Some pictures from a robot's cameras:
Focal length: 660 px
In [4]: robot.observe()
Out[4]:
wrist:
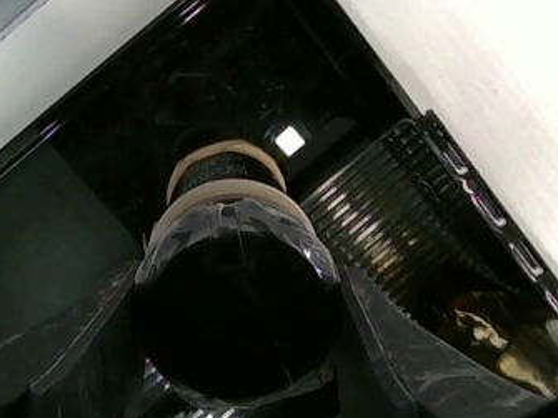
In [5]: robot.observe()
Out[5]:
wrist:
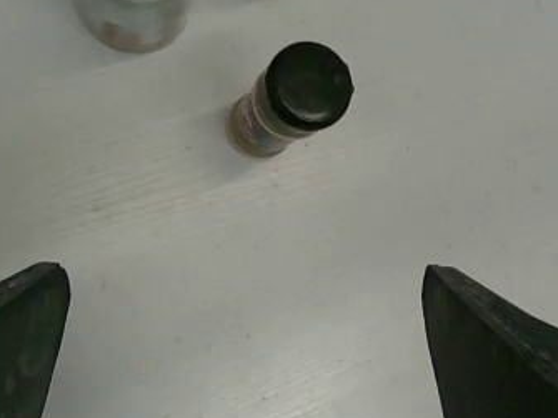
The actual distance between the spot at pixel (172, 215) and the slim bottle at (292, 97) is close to 12.3 centimeters.
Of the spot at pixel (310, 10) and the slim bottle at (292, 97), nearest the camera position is the slim bottle at (292, 97).
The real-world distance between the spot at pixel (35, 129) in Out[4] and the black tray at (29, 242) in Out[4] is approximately 5.0 centimeters.
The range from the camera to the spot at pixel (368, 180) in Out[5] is 41.2 centimeters.
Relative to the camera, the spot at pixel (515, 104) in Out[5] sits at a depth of 44.4 centimeters.
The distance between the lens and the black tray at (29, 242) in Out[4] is 28.2 centimeters.
